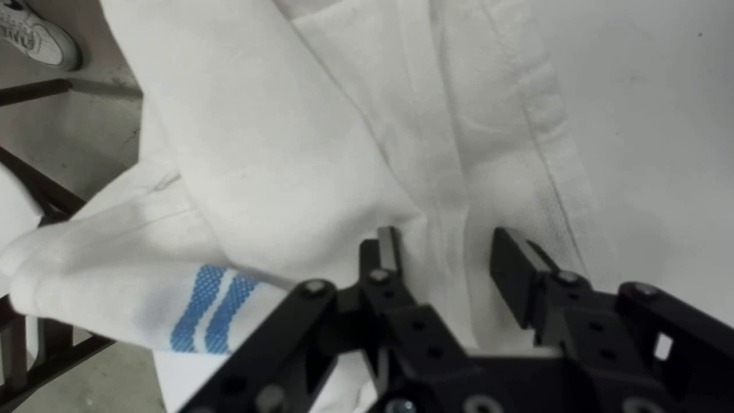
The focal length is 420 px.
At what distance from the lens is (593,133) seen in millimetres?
155

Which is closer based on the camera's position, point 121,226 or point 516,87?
point 516,87

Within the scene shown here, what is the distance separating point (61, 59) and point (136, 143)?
26.9 cm

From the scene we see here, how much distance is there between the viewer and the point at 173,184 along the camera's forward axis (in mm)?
196

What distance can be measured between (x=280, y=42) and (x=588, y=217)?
0.439 ft

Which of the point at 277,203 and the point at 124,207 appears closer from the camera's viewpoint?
the point at 277,203

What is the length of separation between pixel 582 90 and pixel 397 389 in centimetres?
12.5

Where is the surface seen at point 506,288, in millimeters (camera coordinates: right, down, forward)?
(52, 31, 158)

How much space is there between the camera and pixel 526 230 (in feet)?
0.54

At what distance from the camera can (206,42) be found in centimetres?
16.2

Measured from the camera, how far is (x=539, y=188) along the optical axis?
159 millimetres

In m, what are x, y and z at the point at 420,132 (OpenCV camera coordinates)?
(0.020, -0.028, 0.160)

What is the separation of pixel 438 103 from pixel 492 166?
1.24 inches

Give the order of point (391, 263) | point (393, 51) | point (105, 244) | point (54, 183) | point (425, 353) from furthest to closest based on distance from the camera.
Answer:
point (54, 183)
point (105, 244)
point (393, 51)
point (391, 263)
point (425, 353)

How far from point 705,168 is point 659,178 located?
14 mm

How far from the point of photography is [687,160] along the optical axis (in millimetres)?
150

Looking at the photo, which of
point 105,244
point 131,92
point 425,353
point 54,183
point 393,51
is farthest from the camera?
point 131,92

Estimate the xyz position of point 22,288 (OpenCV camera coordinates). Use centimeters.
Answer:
(-14.1, 3.3, 17.2)

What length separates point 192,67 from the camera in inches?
6.48

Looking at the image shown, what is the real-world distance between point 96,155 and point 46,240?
1.28 m

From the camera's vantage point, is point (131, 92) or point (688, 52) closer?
point (688, 52)

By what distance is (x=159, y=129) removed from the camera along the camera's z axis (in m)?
0.20

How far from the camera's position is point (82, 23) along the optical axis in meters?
1.13
